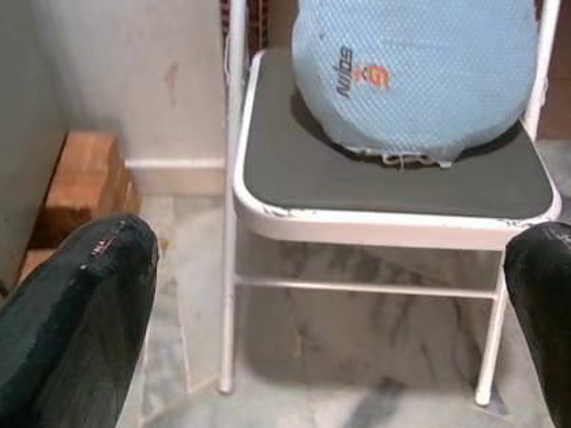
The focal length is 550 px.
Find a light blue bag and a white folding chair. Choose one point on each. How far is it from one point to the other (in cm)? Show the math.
Light blue bag: at (419, 21), depth ≈ 62.4 cm
White folding chair: at (383, 184), depth ≈ 62.2 cm
Offset in the image plane ≈ 19.0 cm
Depth offset = 62.4 - 62.2 = 0.2 cm
Total distance = sqrt(offset in the image plane^2 + depth offset^2) = sqrt(19.0^2 + 0.2^2) = 19.0 cm
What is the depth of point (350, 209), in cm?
59.6
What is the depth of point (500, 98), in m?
0.637
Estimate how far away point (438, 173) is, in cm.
64.0
